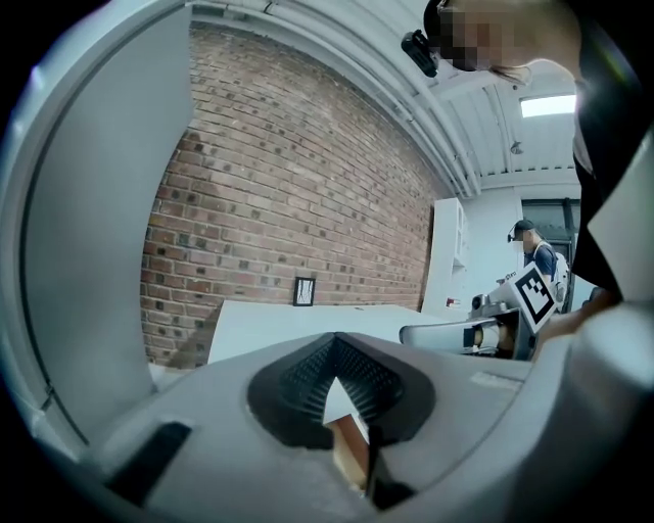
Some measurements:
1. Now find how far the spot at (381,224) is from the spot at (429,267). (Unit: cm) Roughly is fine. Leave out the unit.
103
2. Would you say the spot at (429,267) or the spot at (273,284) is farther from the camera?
spot at (429,267)
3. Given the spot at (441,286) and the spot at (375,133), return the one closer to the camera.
spot at (375,133)
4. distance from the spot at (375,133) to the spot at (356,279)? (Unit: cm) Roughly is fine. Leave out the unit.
121
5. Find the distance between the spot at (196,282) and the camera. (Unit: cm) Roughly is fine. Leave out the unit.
53
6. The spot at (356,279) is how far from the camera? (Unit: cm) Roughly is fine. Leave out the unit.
101
